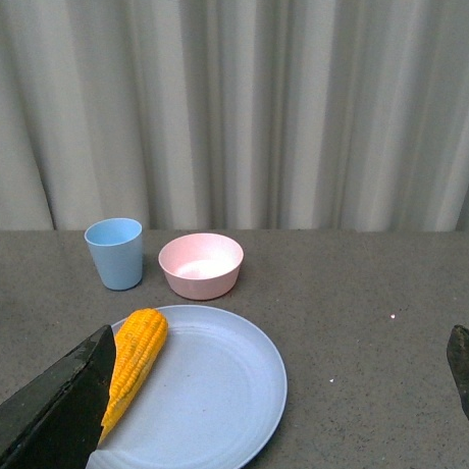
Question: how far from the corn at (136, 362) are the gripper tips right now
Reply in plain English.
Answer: 33.9cm away.

